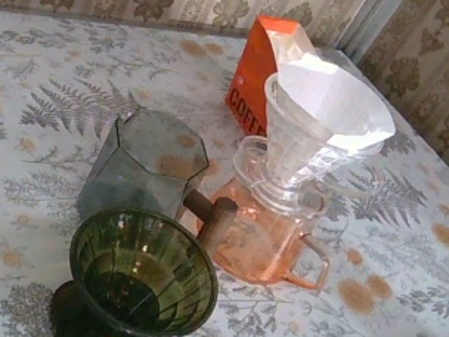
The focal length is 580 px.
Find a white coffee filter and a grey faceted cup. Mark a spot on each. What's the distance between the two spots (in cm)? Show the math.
White coffee filter: at (331, 108), depth ≈ 47.4 cm
Grey faceted cup: at (146, 163), depth ≈ 44.6 cm
Gap in the image plane ≈ 15.8 cm
Depth gap = 47.4 - 44.6 = 2.8 cm
Straight-line distance = sqrt(gap in the image plane^2 + depth gap^2) = sqrt(15.8^2 + 2.8^2) = 16.0 cm
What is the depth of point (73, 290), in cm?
42.0
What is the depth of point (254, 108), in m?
0.683
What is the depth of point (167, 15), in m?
0.863
